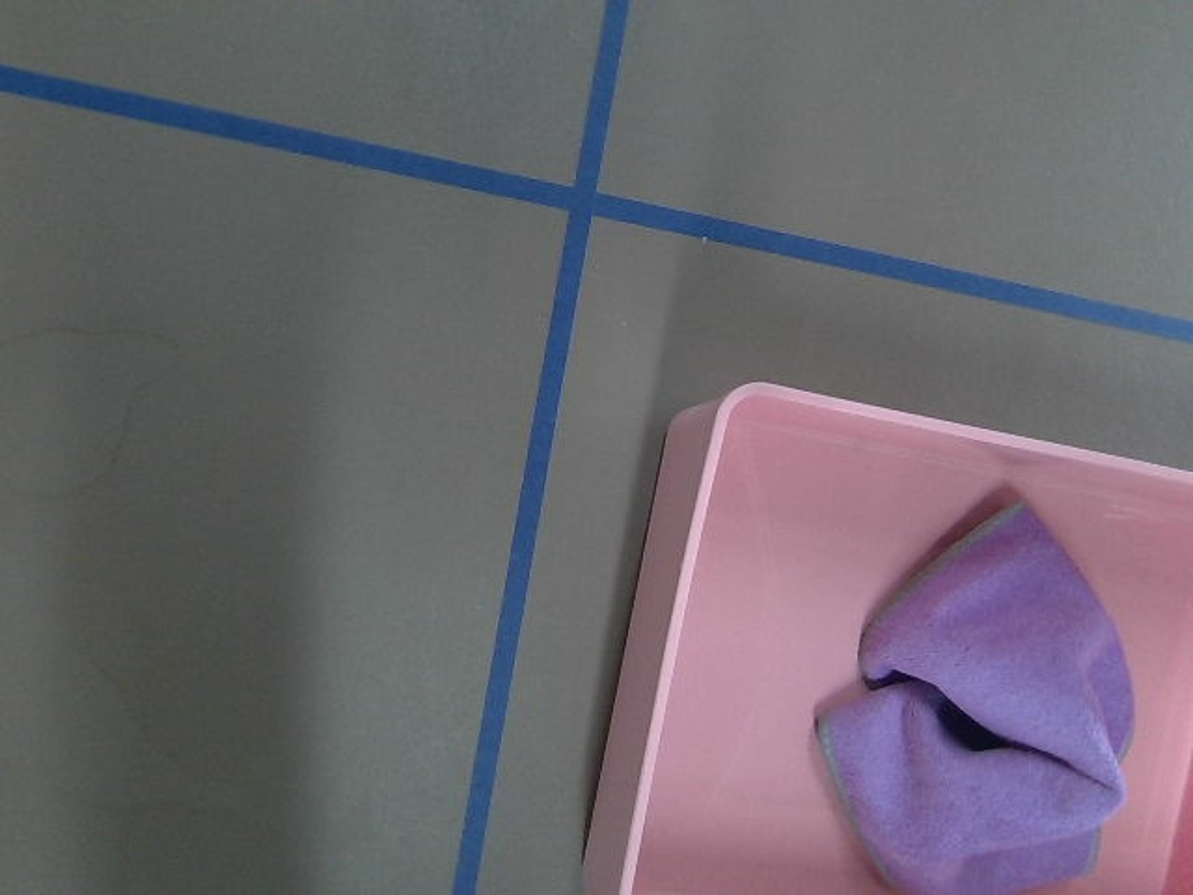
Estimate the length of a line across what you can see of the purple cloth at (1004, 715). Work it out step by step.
Physical size ≈ 15.5 cm
Edge pixels: (851, 818), (1119, 639)
Size in pixels = sqrt((1119 - 851)^2 + (818 - 639)^2) = 322 px
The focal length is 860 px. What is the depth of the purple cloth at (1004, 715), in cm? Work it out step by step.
Depth = focal length * physical size / size in pixels = 860 * 15.5 / 322 = 41.4 cm
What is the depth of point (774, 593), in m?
0.40
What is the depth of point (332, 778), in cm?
37.4
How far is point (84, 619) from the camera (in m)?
0.35
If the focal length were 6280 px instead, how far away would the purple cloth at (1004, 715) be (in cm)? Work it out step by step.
Depth = focal length * physical size / size in pixels = 6280 * 15.5 / 322 = 302.3 cm
